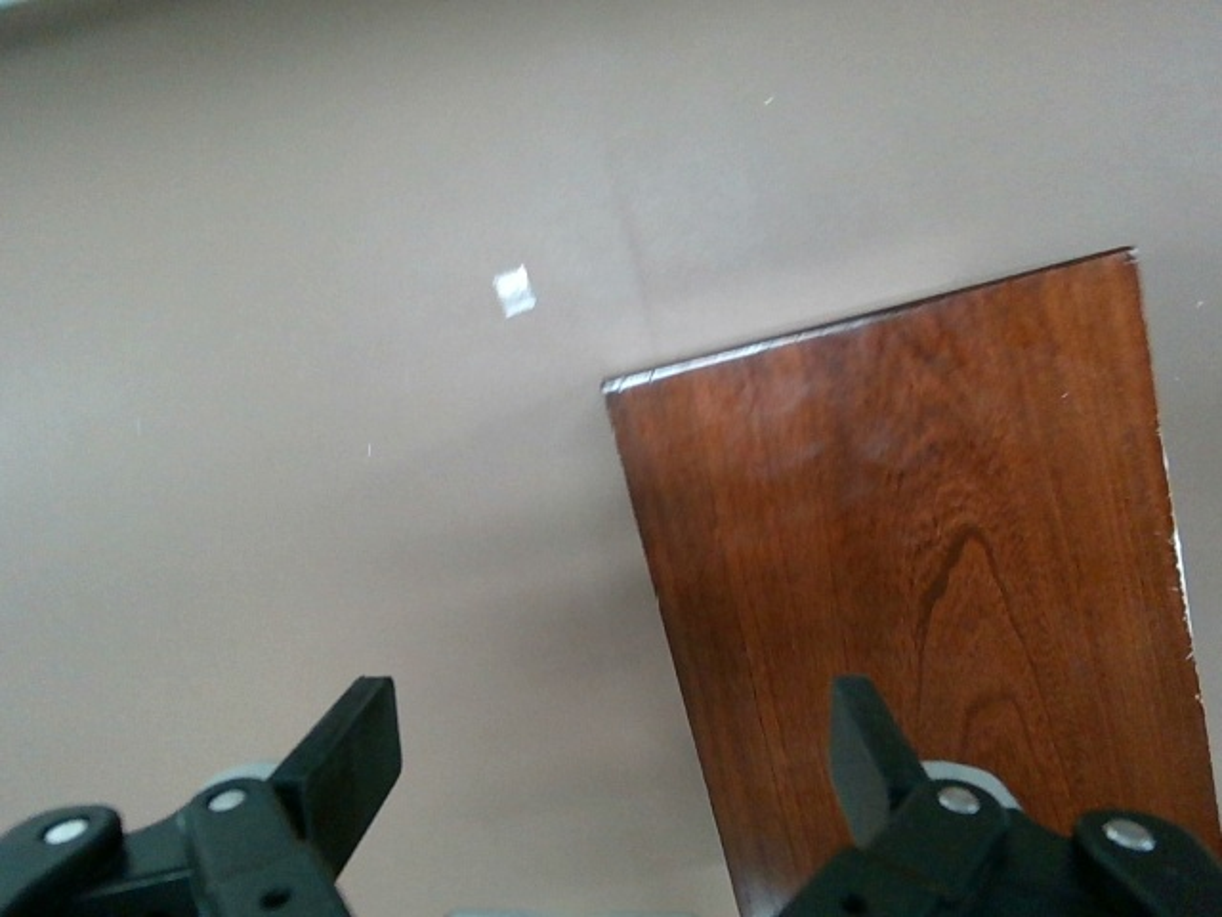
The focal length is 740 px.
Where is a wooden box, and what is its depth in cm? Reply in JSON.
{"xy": [936, 593], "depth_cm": 36.5}
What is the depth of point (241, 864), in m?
0.096
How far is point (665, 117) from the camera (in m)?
0.531
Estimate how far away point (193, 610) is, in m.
0.600
